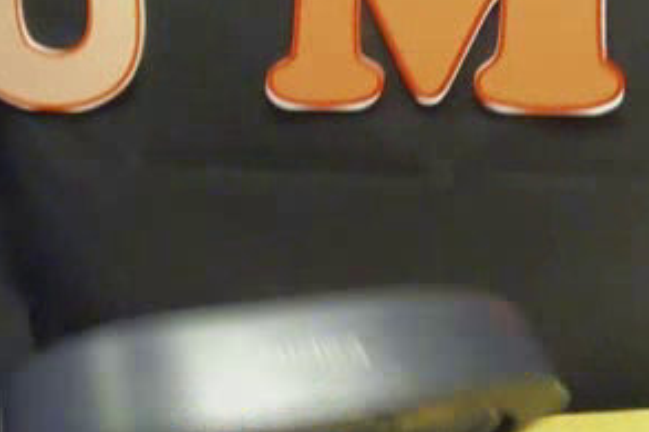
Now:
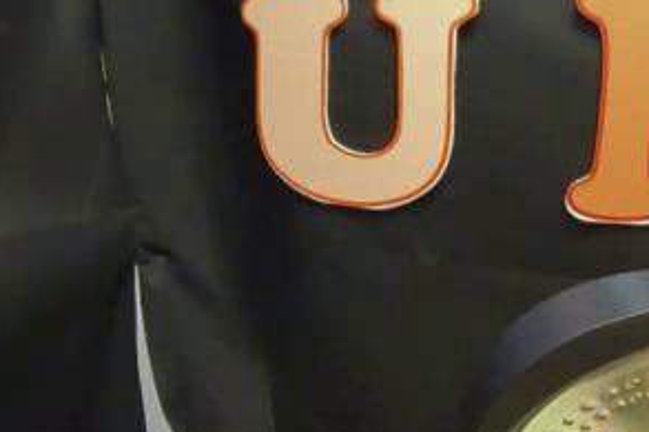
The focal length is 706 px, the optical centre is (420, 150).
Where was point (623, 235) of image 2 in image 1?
[335, 123]
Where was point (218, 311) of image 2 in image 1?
out of view
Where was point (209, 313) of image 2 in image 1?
out of view
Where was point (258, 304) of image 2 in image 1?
out of view
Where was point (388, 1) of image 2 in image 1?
out of view
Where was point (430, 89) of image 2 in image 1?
out of view
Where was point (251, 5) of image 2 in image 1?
out of view
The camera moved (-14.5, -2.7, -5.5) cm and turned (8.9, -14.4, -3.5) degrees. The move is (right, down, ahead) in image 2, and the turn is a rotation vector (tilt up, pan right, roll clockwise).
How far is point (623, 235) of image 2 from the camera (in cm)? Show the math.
Match in image 1: (335, 123)
Lens distortion: too large to triangulate
Depth ~ 79.2 cm
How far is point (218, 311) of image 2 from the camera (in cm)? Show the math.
Match in image 1: out of view, so can't triangulate
Depth ~ 101.8 cm
